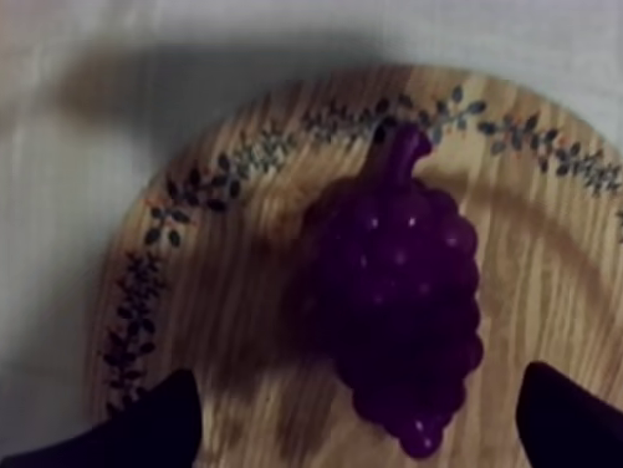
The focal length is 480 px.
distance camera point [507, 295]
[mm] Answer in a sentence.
Relative to the camera, point [507, 295] sits at a depth of 216 millimetres.

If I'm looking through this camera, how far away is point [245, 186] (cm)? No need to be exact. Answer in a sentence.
Point [245, 186] appears at a camera distance of 21 centimetres.

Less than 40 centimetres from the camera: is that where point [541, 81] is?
Yes

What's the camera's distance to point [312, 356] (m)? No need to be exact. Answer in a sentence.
The distance between the lens and point [312, 356] is 0.22 metres.

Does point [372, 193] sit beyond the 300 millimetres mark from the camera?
No

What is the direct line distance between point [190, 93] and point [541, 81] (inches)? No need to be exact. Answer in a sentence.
Point [541, 81] lies at a distance from point [190, 93] of about 7 inches.

